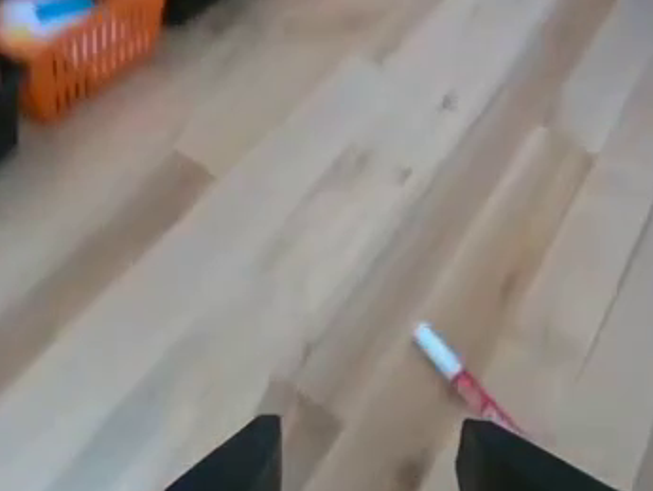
Input: Relative to where the hand is now, is the pink marker left or right?
Output: right
Input: How much further along its pointing direction must the tool tip go to reach the level of the pink marker?
Output: 17.6 centimetres
